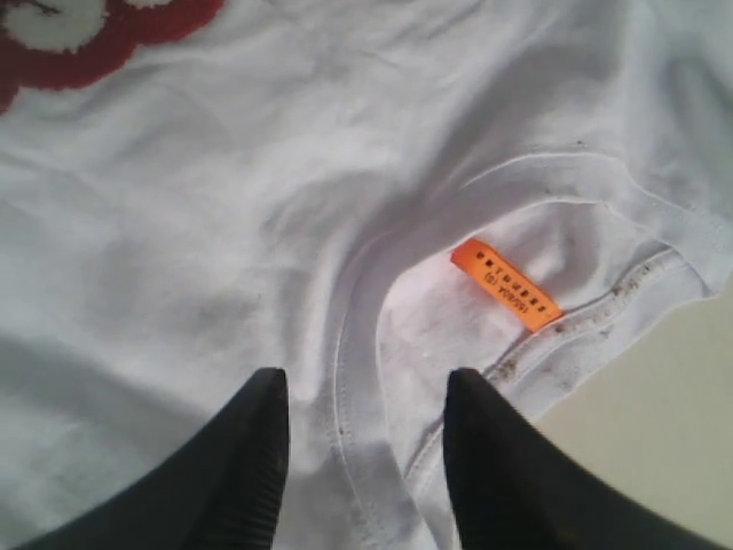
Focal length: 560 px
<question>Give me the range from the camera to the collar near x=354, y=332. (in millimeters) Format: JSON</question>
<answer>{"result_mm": 196}</answer>
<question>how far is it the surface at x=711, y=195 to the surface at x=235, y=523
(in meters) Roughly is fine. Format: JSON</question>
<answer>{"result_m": 0.24}</answer>
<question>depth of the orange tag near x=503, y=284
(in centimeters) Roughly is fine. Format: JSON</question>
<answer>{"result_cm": 21}</answer>
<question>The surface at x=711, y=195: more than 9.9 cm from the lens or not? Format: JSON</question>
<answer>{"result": true}</answer>
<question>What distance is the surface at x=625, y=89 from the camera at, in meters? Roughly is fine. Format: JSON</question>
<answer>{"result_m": 0.22}</answer>
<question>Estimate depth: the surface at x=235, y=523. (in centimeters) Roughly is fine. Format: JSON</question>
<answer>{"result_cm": 8}</answer>
